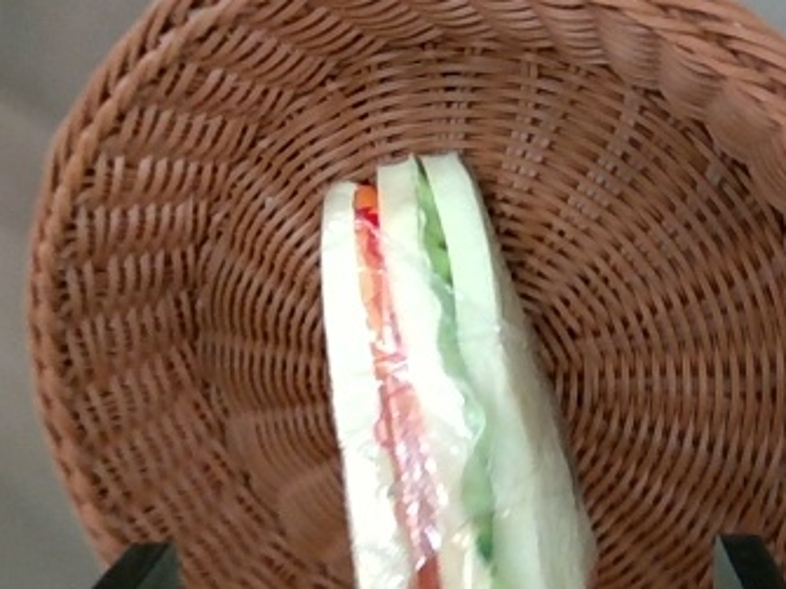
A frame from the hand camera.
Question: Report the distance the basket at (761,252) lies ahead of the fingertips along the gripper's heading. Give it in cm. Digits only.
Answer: 12.1

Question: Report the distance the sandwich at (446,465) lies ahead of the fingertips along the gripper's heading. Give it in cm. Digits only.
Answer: 5.9

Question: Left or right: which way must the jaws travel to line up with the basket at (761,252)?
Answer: right

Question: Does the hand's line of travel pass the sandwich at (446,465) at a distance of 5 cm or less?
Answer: Yes.

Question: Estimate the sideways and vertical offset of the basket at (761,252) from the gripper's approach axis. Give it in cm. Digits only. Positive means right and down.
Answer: 9.0, -2.2

